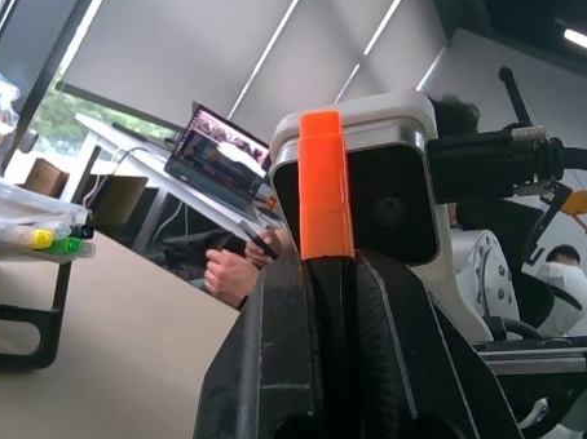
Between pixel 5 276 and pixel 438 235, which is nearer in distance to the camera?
pixel 438 235

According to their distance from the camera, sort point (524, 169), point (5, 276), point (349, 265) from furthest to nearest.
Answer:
point (5, 276) > point (524, 169) > point (349, 265)

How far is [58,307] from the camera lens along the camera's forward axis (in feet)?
1.090

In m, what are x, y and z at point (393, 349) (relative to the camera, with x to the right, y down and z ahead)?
(0.013, 0.017, 0.065)

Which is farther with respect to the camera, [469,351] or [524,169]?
[524,169]

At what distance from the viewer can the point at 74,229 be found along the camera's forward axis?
1.063 feet

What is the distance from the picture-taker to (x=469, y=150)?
5.20 inches

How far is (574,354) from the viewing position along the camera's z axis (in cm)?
14.4

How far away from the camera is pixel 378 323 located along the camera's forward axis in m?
0.071

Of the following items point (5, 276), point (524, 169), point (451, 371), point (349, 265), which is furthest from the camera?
point (5, 276)

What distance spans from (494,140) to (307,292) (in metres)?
0.078

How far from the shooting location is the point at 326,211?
0.099 meters

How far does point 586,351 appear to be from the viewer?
0.143m

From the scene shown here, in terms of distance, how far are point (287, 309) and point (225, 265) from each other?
30.68 inches

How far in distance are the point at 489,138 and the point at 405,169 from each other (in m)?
0.022

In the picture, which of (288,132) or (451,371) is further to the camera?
(288,132)

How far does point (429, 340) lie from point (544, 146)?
86 millimetres

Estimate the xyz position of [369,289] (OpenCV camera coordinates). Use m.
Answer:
(0.012, 0.011, 0.079)

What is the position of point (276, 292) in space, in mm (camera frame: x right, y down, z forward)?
(-3, 11, 76)

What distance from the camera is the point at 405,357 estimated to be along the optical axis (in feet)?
0.208

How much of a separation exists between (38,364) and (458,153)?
11.24 inches

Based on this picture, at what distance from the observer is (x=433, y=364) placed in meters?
0.063
